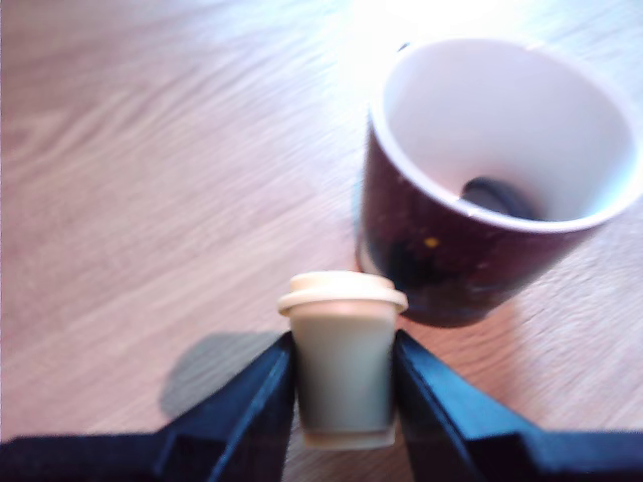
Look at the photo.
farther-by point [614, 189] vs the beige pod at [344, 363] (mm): 25
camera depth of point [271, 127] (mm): 238
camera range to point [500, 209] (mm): 169
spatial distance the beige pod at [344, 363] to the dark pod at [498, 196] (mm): 99
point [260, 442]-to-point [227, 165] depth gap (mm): 128
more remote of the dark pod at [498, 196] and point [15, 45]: point [15, 45]
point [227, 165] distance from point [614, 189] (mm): 159
